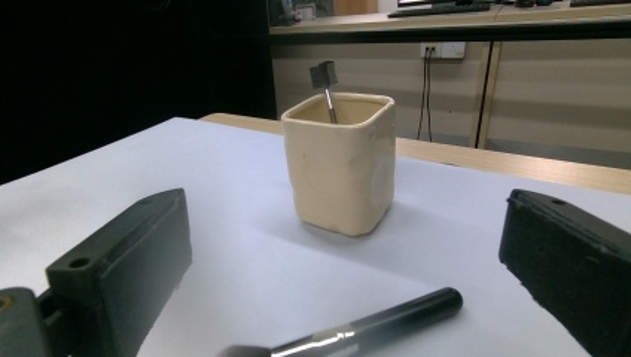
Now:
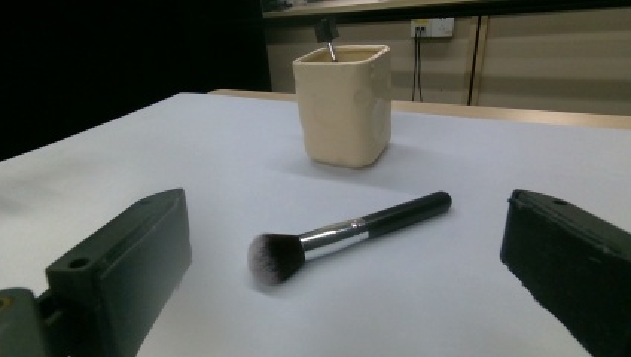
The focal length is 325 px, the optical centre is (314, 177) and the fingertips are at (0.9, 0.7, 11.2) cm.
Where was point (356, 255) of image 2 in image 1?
out of view
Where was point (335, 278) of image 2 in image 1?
out of view
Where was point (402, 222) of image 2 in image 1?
[400, 330]
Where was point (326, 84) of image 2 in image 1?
[319, 145]
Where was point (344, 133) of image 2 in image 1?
[338, 200]
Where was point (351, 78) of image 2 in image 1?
[348, 142]
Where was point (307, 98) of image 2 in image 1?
[297, 158]
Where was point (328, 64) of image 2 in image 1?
[321, 125]
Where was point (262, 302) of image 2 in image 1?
out of view
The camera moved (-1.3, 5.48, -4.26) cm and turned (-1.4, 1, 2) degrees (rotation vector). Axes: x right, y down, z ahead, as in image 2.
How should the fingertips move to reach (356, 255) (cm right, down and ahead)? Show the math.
Match in image 1: out of view, so can't triangulate
Depth by eye ≈ 23.6 cm
Right of the camera = (x - centre x) * depth / focal length = (356 - 314) * 23.6 / 325 = 3.0 cm
Down from the camera = (y - centre y) * depth / focal length = (255 - 177) * 23.6 / 325 = 5.7 cm
Offset = (right, down, depth) - fingertips = (3.0, 5.7, 23.6) - (0.9, 0.7, 11.2) = (2.1, 5.0, 12.4) cm
Between the fingers? no
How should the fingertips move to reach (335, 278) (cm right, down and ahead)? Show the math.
Match in image 1: out of view, so can't triangulate
Depth by eye ≈ 22.0 cm
Right of the camera = (x - centre x) * depth / focal length = (335 - 314) * 22.0 / 325 = 1.4 cm
Down from the camera = (y - centre y) * depth / focal length = (278 - 177) * 22.0 / 325 = 6.8 cm
Offset = (right, down, depth) - fingertips = (1.4, 6.8, 22.0) - (0.9, 0.7, 11.2) = (0.5, 6.1, 10.8) cm
Between the fingers? no
